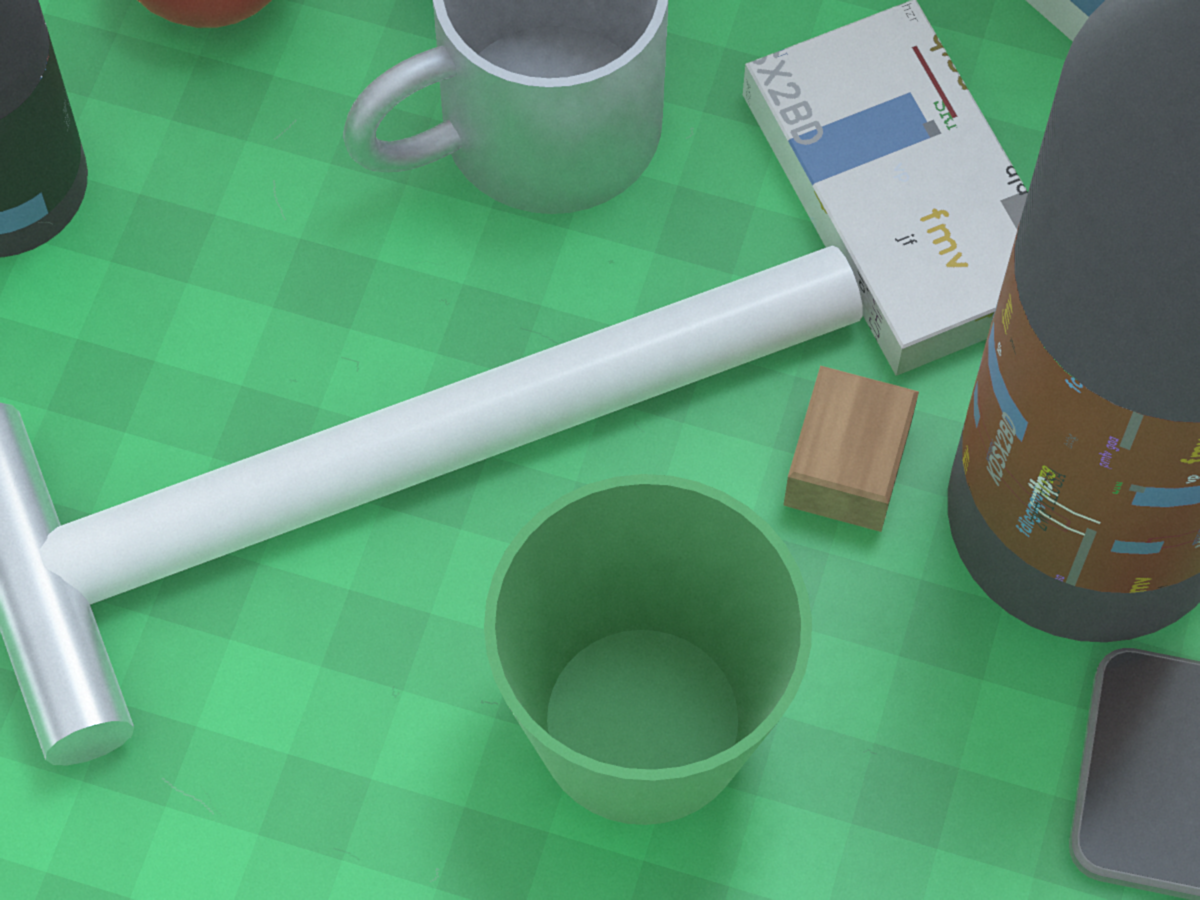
[INFO] camera-to-cup located at (x=647, y=641) distance: 88.5 centimeters
[INFO] the spot at pixel (x=752, y=742) depth from viewpoint: 79.0 centimeters
[INFO] the hammer located at (x=349, y=476) camera range: 88.6 centimeters
[INFO] extra camera distance the box located at (x=895, y=176) compared to the spot at pixel (x=1120, y=207): 25.1 centimeters
[INFO] the mug located at (x=525, y=117) distance from viewpoint: 89.8 centimeters
[INFO] distance from the hammer located at (x=349, y=476) to the box located at (x=895, y=176): 19.9 centimeters
